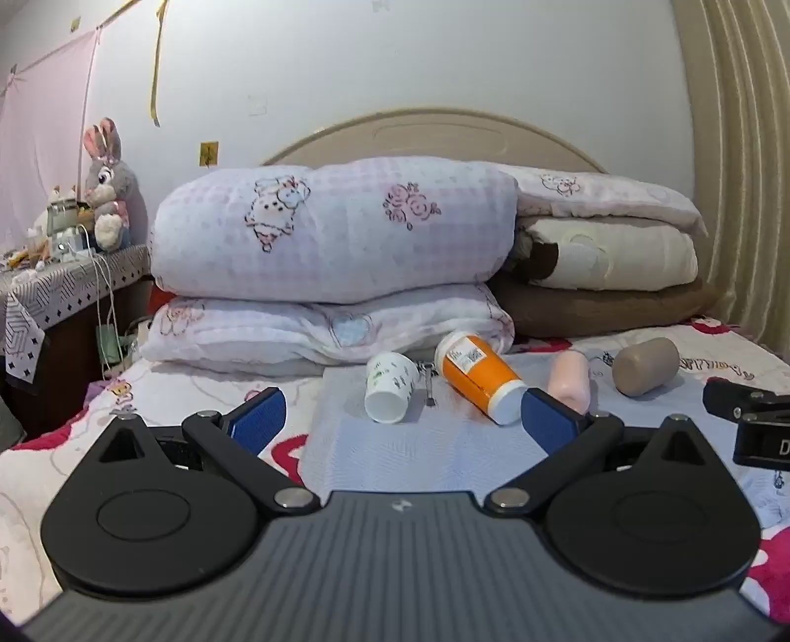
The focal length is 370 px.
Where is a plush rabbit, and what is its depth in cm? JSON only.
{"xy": [111, 181], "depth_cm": 92.7}
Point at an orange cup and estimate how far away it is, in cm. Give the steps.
Location: (464, 359)
Edge pixels: (463, 396), (501, 359)
Span in the image = √((501 - 463)² + (396 - 359)²) = 53 px
True span ≈ 6.9 cm
Depth = focal length · true span / span in the image = 370 · 6.9 / 53 = 48.2 cm
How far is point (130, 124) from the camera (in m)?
1.022
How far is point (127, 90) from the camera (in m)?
0.972
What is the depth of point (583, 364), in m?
0.463
